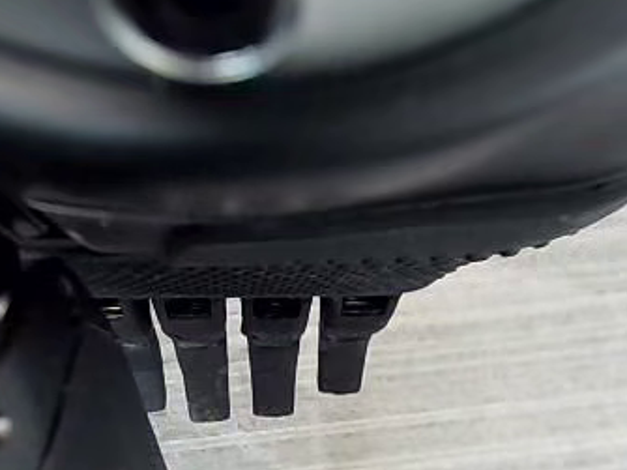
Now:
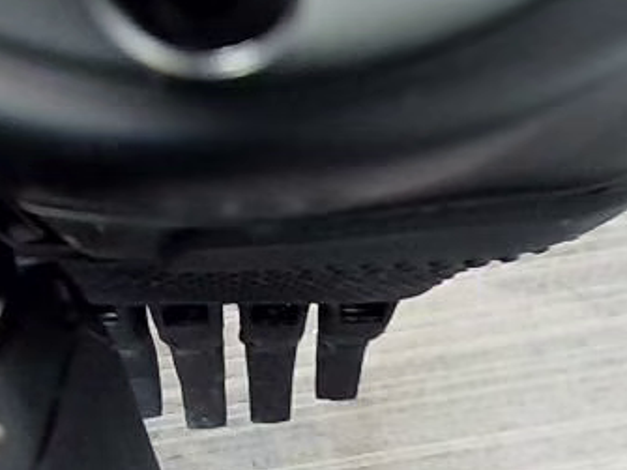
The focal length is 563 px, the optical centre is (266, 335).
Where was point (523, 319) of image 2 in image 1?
[513, 294]
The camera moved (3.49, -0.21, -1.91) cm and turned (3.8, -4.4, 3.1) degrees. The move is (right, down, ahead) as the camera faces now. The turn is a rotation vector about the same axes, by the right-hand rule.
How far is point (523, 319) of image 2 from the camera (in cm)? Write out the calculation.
Match in image 1: (513, 294)
Lens distortion: small
Corrected for the turn = (513, 294) rotated by (-3.8, 4.4, -3.1) degrees = (564, 316)
Shift in x = 564 - 523 = 41 px
Pixels from centre = 564 - 266 = 298 px
Depth = (focal length × move right - pixels from centre × move ahead) / shift = (563 × 3.49 - 298 × (-1.91)) / 41 = (1964.87 - (-569.18)) / 41 = 2534.05 / 41 = 61.8 cm
